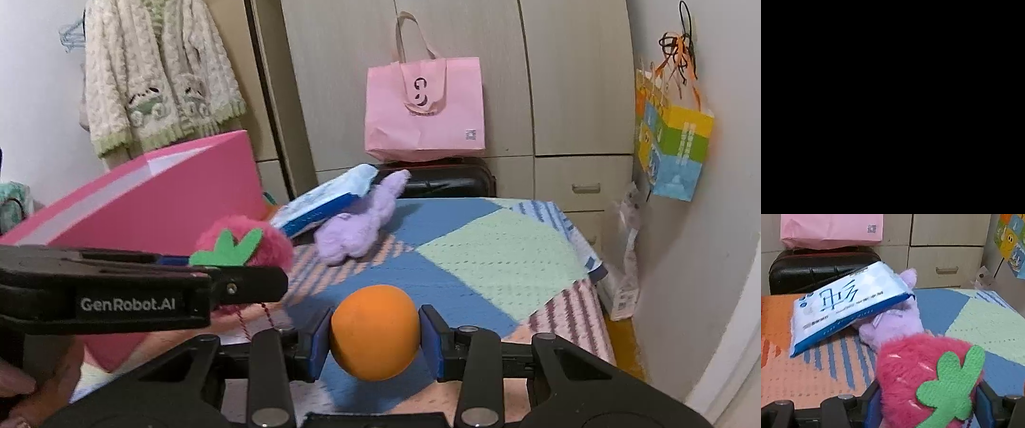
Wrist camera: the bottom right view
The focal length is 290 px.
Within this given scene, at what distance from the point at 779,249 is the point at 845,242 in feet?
0.91

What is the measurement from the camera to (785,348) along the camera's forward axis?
0.881ft

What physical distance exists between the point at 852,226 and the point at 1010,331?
641mm

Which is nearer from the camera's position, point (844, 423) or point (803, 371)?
point (844, 423)

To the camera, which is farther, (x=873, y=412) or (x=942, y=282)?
(x=942, y=282)

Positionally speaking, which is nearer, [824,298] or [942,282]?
[824,298]

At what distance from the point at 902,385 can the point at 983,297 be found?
30.7 centimetres

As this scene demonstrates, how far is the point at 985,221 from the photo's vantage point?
110.9 centimetres

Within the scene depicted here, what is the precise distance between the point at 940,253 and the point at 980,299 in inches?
30.89

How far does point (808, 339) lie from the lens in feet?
0.85

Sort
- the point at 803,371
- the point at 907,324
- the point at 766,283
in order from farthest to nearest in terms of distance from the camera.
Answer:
the point at 766,283 → the point at 907,324 → the point at 803,371

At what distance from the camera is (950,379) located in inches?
5.23

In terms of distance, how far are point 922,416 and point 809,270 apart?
0.75 metres

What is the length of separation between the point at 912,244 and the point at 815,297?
84.3cm

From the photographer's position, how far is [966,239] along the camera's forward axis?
1137mm

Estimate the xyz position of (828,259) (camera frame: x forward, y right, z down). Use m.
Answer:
(0.835, -0.194, -0.181)

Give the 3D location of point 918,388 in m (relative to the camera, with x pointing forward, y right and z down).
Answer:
(0.129, 0.011, 0.030)

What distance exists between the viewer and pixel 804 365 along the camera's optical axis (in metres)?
0.25

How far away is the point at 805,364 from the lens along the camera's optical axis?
25.2 cm

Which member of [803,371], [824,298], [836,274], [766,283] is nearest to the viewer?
[803,371]

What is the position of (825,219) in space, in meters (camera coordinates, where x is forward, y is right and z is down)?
(0.810, -0.205, -0.300)

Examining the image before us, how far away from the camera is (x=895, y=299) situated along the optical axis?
267mm

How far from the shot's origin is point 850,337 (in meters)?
0.29
